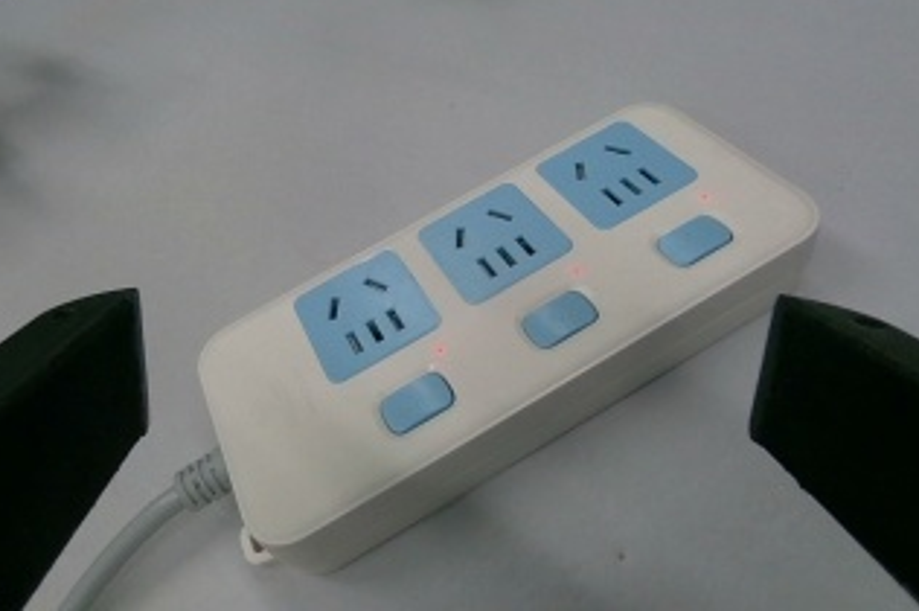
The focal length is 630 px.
I'd like the real length of the strip, please. A rough figure will do. Answer: 7 in
Width of the strip please. A rough figure will do. Answer: 3 in
